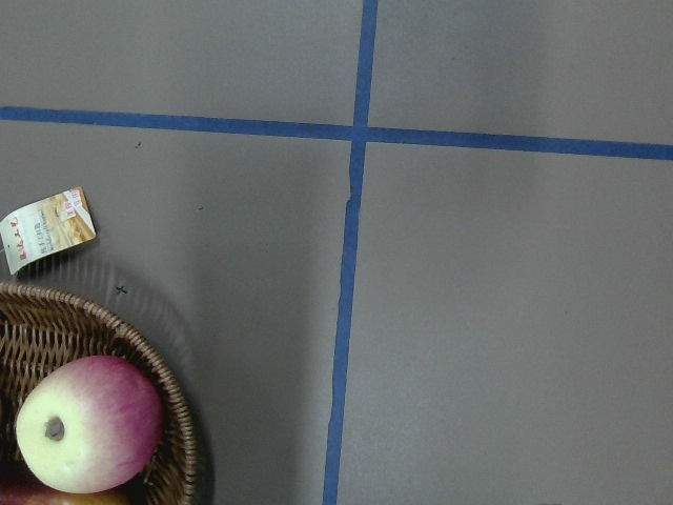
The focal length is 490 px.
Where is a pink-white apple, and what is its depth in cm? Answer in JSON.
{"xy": [89, 420], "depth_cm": 27.7}
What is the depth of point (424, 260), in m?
0.338
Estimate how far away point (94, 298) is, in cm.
35.8
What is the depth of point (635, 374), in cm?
32.9
